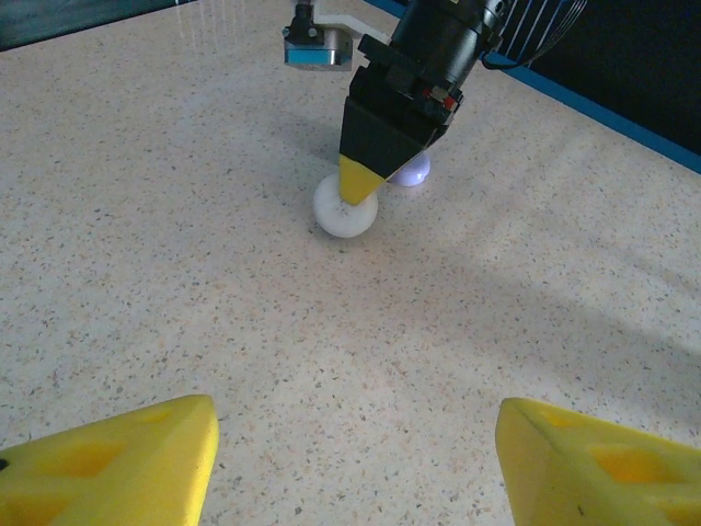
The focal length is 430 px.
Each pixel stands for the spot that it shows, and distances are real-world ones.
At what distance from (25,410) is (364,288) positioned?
0.220m

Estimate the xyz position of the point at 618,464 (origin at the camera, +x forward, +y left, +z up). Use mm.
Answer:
(67, -43, -32)

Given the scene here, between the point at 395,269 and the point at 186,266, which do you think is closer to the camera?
the point at 186,266

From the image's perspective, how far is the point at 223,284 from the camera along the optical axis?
30.6 cm

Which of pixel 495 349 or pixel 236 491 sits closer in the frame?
pixel 236 491

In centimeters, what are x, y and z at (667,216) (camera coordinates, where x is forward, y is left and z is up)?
(42.9, -32.3, 4.7)

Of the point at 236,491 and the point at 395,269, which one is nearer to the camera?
the point at 236,491

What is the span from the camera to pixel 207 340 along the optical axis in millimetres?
279

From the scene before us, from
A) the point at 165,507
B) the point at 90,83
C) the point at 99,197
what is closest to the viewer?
the point at 165,507

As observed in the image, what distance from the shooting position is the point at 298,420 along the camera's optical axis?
0.256 metres

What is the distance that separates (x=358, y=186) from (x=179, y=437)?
0.791 feet

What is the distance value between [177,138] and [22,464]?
14.81 inches

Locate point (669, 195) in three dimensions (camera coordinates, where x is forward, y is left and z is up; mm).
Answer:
(452, -342, 72)

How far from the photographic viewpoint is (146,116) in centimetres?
40.5

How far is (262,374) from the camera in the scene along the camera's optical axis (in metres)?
0.271

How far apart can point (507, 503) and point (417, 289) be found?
0.493ft

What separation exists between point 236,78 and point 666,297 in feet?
1.543

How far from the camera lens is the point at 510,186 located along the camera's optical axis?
420mm

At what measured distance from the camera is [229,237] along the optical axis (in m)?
0.332

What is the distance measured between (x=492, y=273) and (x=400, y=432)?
0.511 feet

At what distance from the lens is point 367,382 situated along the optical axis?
0.277 m

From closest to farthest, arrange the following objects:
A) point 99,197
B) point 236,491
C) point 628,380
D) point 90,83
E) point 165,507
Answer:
point 165,507
point 236,491
point 628,380
point 99,197
point 90,83

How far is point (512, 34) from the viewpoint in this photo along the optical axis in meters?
0.589
